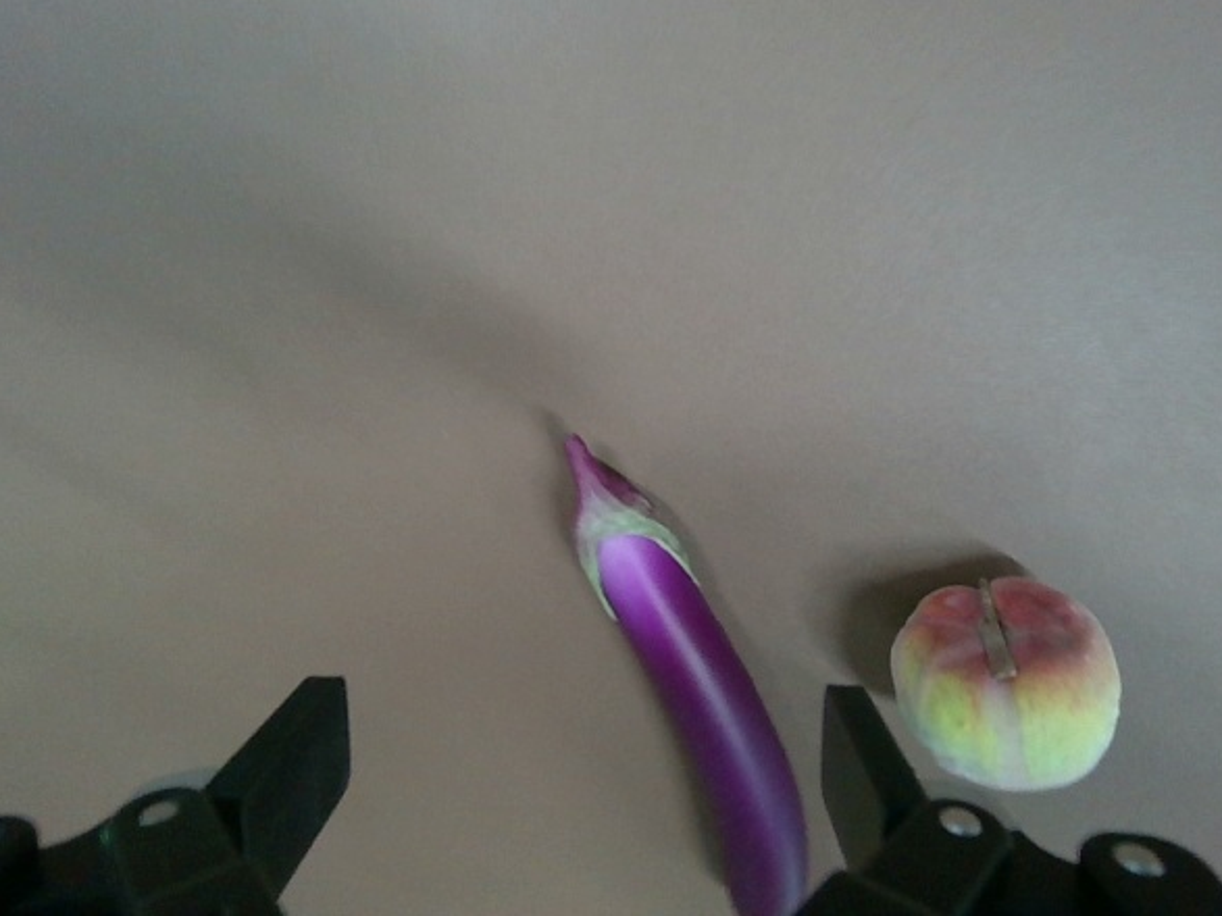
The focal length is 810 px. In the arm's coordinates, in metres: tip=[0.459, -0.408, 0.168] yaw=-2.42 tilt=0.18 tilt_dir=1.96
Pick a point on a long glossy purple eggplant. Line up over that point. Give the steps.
Long glossy purple eggplant: at (633, 561)
Where the gripper would land: (633, 488)
Error right in the picture: about 0.001 m
Error up in the picture: about -0.023 m
Picture right, in the arm's axes = (cos(yaw), sin(yaw)) = (cos(-2.42), sin(-2.42)) = (-0.751, -0.661)
Picture up, in the arm's axes = (-sin(yaw), cos(yaw)) = (0.661, -0.751)
Move = error right * picture right + error up * picture up = 0.001 * (-0.751, -0.661) + (-0.023) * (0.661, -0.751) = (-0.016, 0.017) m
Target = tip + move = (0.459, -0.408) + (-0.016, 0.017) = (0.443, -0.391) m
Distance to move = sqrt((-0.016)^2 + 0.017^2) = 0.023 m
Lined up to begin with (within 0.02 m)? 0.023 >= 0.02, so no
